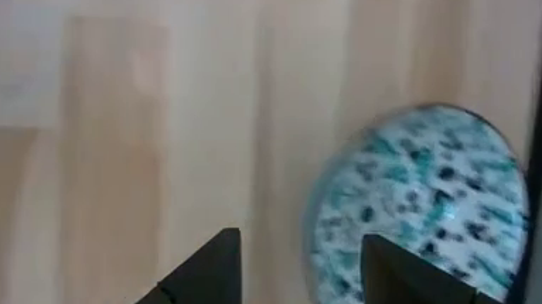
The spot at pixel column 112, row 28 is at a depth of 20 cm.
Comparing the spot at pixel column 102, row 101 and the spot at pixel column 314, row 88, the smaller distance from the camera belongs to the spot at pixel column 102, row 101.
The depth of the spot at pixel column 350, row 275 is 20 cm.
As far as I can tell, the spot at pixel column 222, row 89 is 22 cm from the camera.
